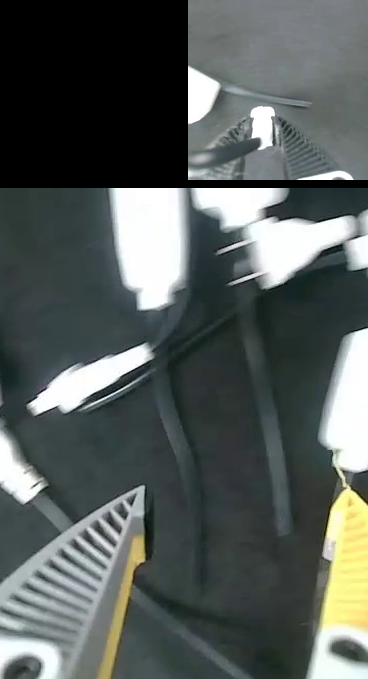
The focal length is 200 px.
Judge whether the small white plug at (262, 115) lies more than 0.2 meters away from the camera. no
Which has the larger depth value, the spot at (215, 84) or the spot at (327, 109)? the spot at (327, 109)
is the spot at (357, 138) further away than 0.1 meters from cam yes
